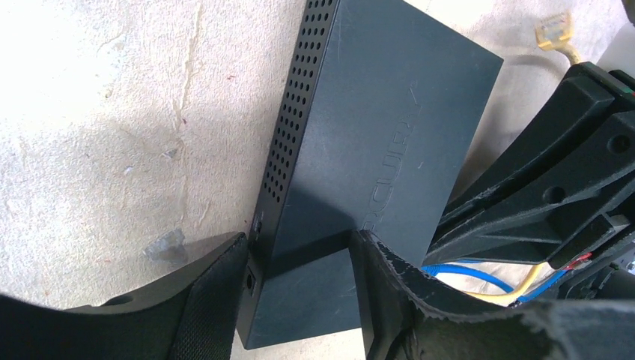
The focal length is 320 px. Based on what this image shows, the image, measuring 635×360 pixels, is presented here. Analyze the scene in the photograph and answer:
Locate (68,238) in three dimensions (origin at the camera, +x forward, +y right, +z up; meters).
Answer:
(0.116, -0.093, -0.020)

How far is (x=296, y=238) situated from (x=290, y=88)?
6.1 centimetres

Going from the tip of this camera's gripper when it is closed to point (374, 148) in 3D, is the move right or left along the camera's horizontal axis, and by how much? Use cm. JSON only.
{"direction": "right", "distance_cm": 3.0}

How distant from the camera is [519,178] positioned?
172 mm

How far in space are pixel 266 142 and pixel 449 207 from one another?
0.12 m

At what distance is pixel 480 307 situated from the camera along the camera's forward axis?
0.216 ft

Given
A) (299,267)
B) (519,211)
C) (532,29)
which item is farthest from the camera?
(532,29)

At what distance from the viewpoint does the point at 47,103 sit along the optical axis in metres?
0.10

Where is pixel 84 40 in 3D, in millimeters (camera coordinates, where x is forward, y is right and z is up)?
(99, -74, 44)

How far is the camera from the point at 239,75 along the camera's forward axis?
0.12 metres

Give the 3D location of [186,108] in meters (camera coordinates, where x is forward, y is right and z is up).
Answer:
(0.120, -0.051, 0.028)

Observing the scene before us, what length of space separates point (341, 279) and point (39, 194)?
12.4 centimetres

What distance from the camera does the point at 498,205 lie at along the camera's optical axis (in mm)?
171

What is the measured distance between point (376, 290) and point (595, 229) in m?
0.14

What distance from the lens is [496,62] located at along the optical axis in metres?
0.15

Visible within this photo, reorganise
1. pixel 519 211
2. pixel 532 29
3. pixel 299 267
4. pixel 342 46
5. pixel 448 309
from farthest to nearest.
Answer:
pixel 532 29 > pixel 519 211 > pixel 299 267 > pixel 342 46 > pixel 448 309

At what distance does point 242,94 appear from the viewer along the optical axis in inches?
5.05

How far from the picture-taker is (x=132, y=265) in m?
0.13

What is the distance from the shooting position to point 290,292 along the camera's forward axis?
0.14 metres

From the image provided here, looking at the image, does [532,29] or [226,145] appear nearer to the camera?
[226,145]

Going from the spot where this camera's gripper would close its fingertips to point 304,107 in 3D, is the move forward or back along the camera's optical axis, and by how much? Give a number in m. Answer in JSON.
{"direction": "back", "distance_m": 0.029}

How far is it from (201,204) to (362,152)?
0.235 ft

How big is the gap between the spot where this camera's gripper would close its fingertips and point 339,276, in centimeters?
2.7

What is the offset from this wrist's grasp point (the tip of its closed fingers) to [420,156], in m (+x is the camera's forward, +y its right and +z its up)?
(0.005, 0.054, 0.037)

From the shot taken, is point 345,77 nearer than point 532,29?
Yes

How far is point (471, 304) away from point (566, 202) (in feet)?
0.40

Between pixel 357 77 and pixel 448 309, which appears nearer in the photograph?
pixel 448 309
